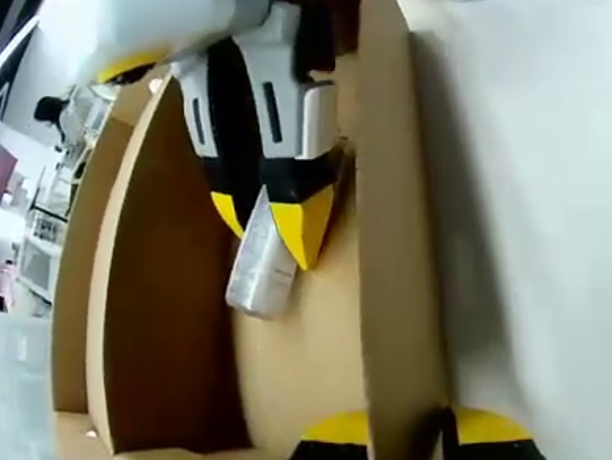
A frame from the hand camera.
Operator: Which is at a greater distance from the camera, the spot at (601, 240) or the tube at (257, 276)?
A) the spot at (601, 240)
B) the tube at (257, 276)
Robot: B
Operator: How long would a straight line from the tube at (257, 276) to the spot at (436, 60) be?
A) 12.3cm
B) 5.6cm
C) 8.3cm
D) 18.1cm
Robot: D
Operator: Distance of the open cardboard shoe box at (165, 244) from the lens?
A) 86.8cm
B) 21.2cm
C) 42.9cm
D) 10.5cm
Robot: B
